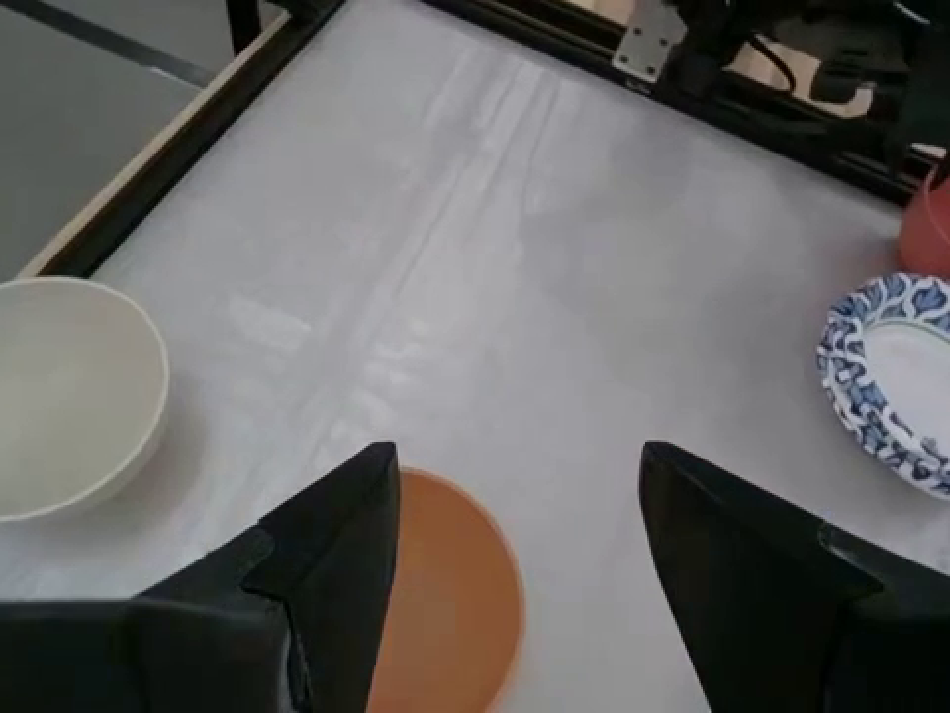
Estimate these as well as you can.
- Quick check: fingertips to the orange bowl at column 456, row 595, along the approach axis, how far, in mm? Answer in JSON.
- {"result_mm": 220}
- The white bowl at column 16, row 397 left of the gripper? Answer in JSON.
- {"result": true}
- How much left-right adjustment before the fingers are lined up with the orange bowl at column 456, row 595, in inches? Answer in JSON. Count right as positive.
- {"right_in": -0.6}
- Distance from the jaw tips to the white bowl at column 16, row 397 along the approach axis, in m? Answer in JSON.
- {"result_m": 0.275}
